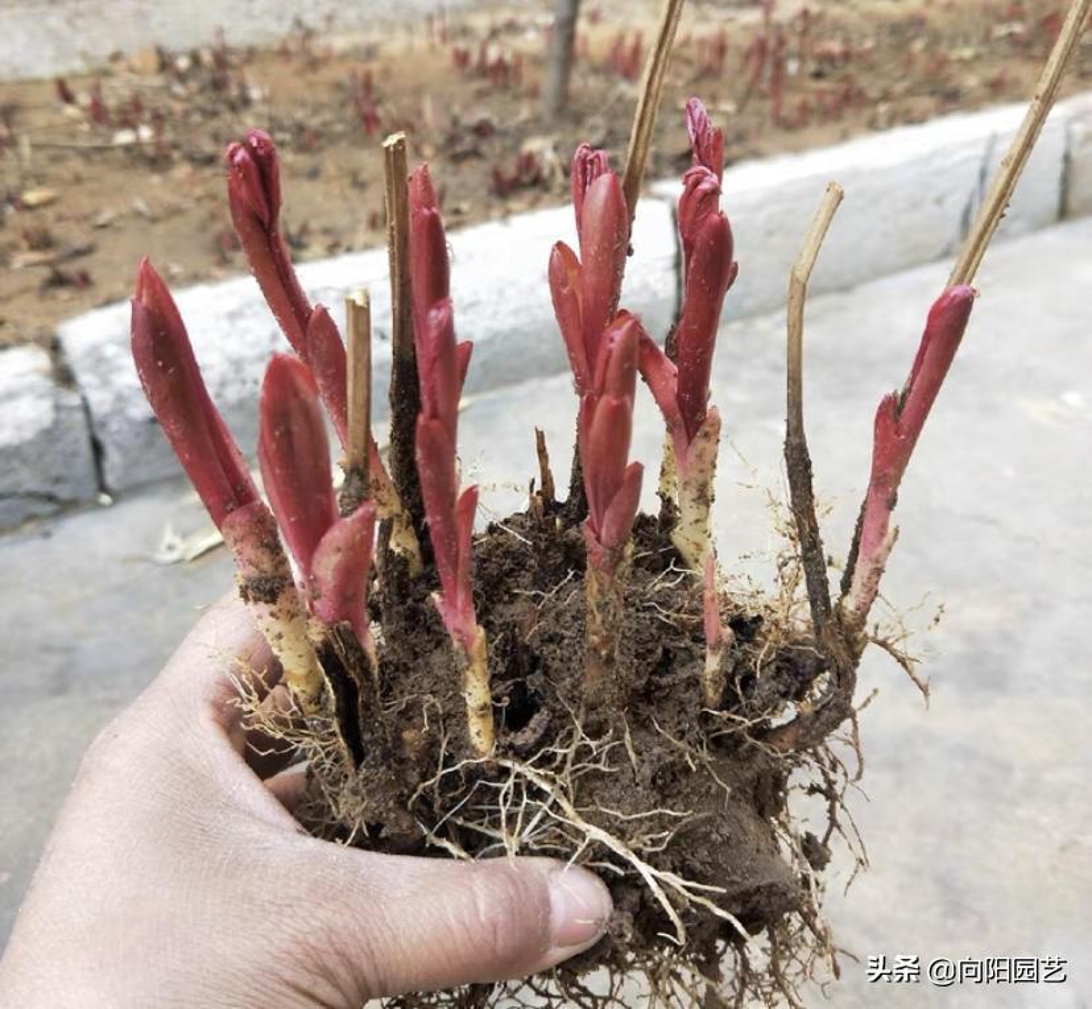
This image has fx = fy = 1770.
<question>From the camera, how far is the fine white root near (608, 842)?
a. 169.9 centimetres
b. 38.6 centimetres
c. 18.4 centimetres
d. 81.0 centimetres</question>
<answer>b</answer>
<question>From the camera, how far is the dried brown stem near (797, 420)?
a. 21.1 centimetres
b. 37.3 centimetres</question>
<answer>b</answer>
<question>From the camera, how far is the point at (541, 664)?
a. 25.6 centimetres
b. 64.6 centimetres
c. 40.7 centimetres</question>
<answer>c</answer>
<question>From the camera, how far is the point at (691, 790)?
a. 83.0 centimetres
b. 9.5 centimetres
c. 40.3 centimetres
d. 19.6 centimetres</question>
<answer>c</answer>
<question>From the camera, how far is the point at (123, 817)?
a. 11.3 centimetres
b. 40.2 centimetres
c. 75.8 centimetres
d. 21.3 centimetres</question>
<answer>b</answer>
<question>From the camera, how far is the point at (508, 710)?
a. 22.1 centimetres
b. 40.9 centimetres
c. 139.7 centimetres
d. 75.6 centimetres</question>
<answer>b</answer>
